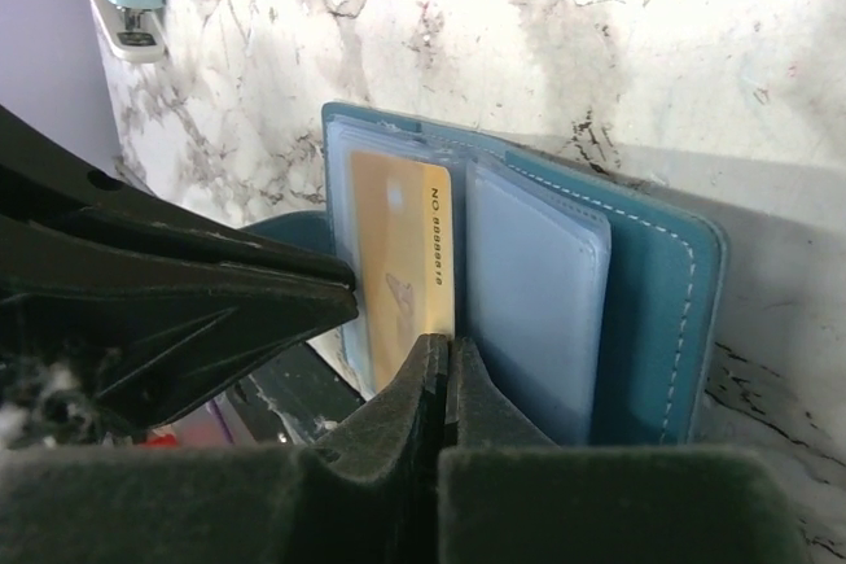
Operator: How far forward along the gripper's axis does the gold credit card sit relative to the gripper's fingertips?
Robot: 0.038 metres forward.
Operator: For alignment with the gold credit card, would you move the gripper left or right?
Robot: I'd say left.
